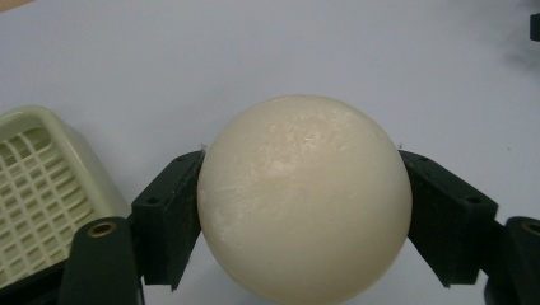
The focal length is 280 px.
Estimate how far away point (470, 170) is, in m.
0.195
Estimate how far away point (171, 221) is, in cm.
6.8
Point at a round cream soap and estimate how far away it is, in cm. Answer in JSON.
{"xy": [305, 200], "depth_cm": 7.1}
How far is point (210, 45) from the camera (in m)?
0.252
